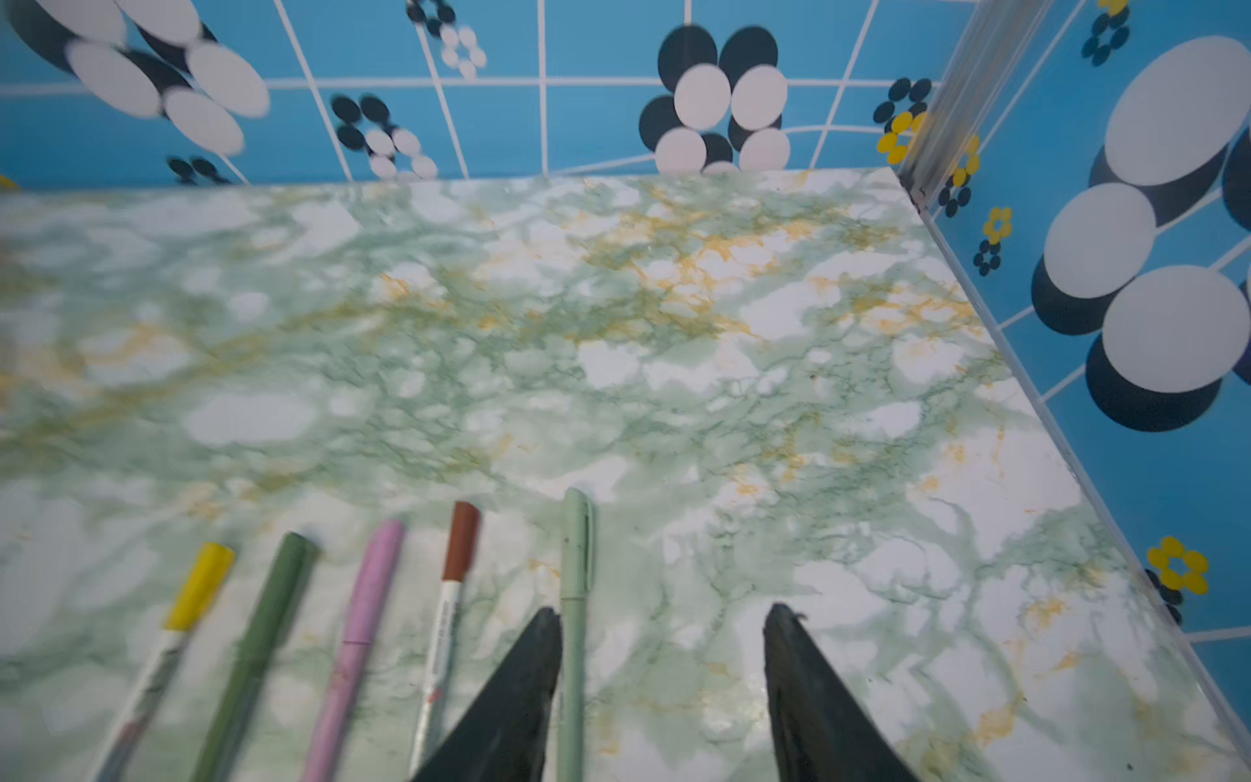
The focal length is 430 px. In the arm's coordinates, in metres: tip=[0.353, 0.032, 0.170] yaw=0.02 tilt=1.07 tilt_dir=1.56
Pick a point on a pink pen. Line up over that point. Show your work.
Pink pen: at (371, 588)
Going straight down, the gripper lands at: (643, 670)
Offset right in the picture ≈ -0.145 m
Offset up in the picture ≈ 0.036 m
Picture right, in the arm's axes = (cos(yaw), sin(yaw)) = (cos(0.02), sin(0.02)) = (1.000, 0.020)
Picture up, in the arm's axes = (-sin(yaw), cos(yaw)) = (-0.020, 1.000)
Move = offset right × picture right + offset up × picture up = -0.145 × (1.000, 0.020) + 0.036 × (-0.020, 1.000) = (-0.146, 0.033) m
Target = tip + move = (0.353, 0.032) + (-0.146, 0.033) = (0.207, 0.065) m
Length of the move = √((-0.146)² + 0.033²) = 0.150 m
Lined up before the move (within 0.02 m)? 0.150 ≥ 0.02, so no
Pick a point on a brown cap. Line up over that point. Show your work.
Brown cap: at (466, 514)
Going straight down, the gripper lands at: (643, 670)
Offset right in the picture ≈ -0.103 m
Offset up in the picture ≈ 0.073 m
Picture right, in the arm's axes = (cos(yaw), sin(yaw)) = (cos(0.02), sin(0.02)) = (1.000, 0.020)
Picture up, in the arm's axes = (-sin(yaw), cos(yaw)) = (-0.020, 1.000)
Move = offset right × picture right + offset up × picture up = -0.103 × (1.000, 0.020) + 0.073 × (-0.020, 1.000) = (-0.104, 0.071) m
Target = tip + move = (0.353, 0.032) + (-0.104, 0.071) = (0.249, 0.103) m
Length of the move = √((-0.104)² + 0.071²) = 0.126 m
Lined up before the move (within 0.02 m)? 0.126 ≥ 0.02, so no
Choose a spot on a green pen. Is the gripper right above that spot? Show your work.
Green pen: at (288, 571)
Going straight down, the gripper lands at: (643, 670)
Offset right in the picture ≈ -0.192 m
Offset up in the picture ≈ 0.044 m
Picture right, in the arm's axes = (cos(yaw), sin(yaw)) = (cos(0.02), sin(0.02)) = (1.000, 0.020)
Picture up, in the arm's axes = (-sin(yaw), cos(yaw)) = (-0.020, 1.000)
Move = offset right × picture right + offset up × picture up = -0.192 × (1.000, 0.020) + 0.044 × (-0.020, 1.000) = (-0.193, 0.040) m
Target = tip + move = (0.353, 0.032) + (-0.193, 0.040) = (0.160, 0.072) m
Length of the move = √((-0.193)² + 0.040²) = 0.197 m
Lined up (within 0.02 m)? 0.197 ≥ 0.02, so no
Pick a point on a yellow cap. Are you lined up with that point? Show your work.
Yellow cap: at (215, 560)
Going straight down, the gripper lands at: (643, 670)
Offset right in the picture ≈ -0.237 m
Offset up in the picture ≈ 0.051 m
Picture right, in the arm's axes = (cos(yaw), sin(yaw)) = (cos(0.02), sin(0.02)) = (1.000, 0.020)
Picture up, in the arm's axes = (-sin(yaw), cos(yaw)) = (-0.020, 1.000)
Move = offset right × picture right + offset up × picture up = -0.237 × (1.000, 0.020) + 0.051 × (-0.020, 1.000) = (-0.238, 0.046) m
Target = tip + move = (0.353, 0.032) + (-0.238, 0.046) = (0.115, 0.078) m
Length of the move = √((-0.238)² + 0.046²) = 0.242 m
Lined up (within 0.02 m)? 0.242 ≥ 0.02, so no
